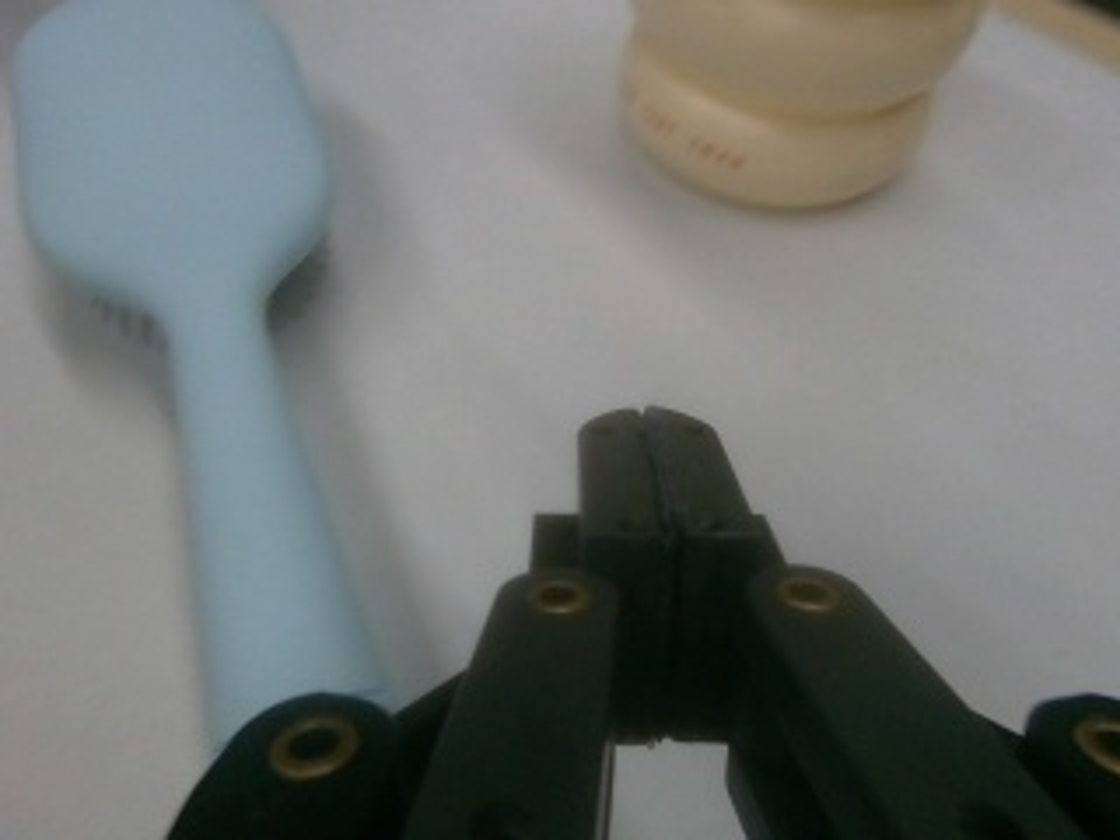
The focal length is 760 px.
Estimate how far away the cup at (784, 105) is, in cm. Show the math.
Real span ≈ 9.0 cm
Edge pixels: (628, 105), (929, 105)
Apparent span = 929 - 628 = 301 px
Depth = focal length × real span / apparent span = 760 × 9.0 / 301 = 22.7 cm
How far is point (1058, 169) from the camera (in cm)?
27.4
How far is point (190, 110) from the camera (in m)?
0.195
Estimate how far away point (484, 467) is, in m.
0.184
